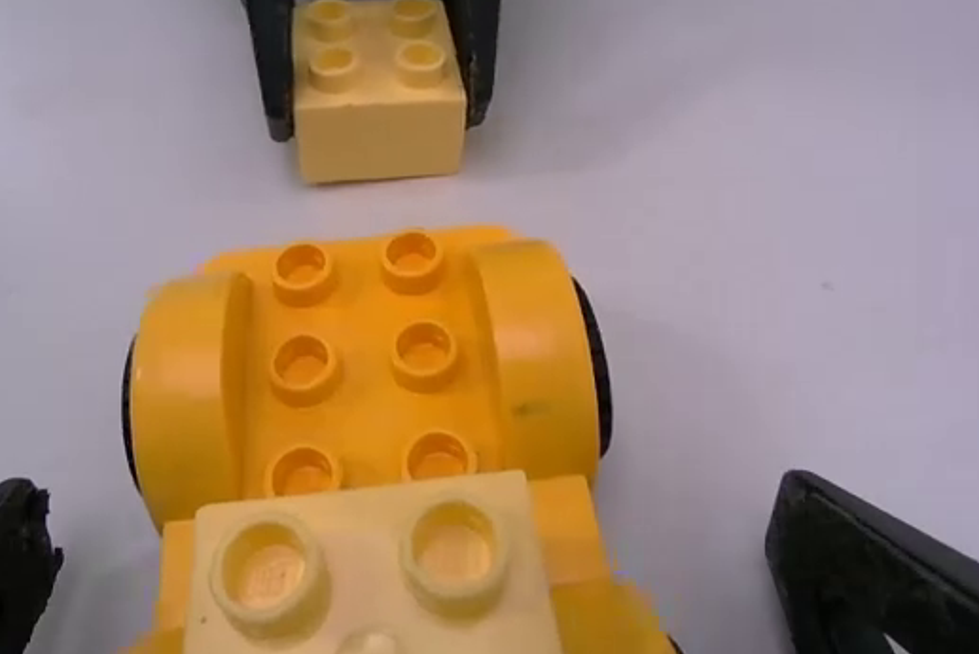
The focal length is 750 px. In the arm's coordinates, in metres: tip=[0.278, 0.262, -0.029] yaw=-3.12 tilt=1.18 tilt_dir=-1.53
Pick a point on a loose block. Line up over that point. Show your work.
Loose block: at (377, 139)
Going straight down, the gripper lands at: (409, 518)
Gap right in the image ≈ -0.005 m
Gap up in the image ≈ 0.073 m
Image right, in the arm's axes = (cos(yaw), sin(yaw)) = (cos(-3.12), sin(-3.12)) = (-1.000, -0.022)
Image up, in the arm's axes = (-sin(yaw), cos(yaw)) = (0.022, -1.000)
Move = gap right × image right + gap up × image up = -0.005 × (-1.000, -0.022) + 0.073 × (0.022, -1.000) = (0.007, -0.073) m
Goal = tip + move = (0.278, 0.262) + (0.007, -0.073) = (0.285, 0.189) m
Length of the move = √(0.007² + (-0.073)²) = 0.073 m
Lined up already (within 0.02 m)? 0.073 ≥ 0.02, so no
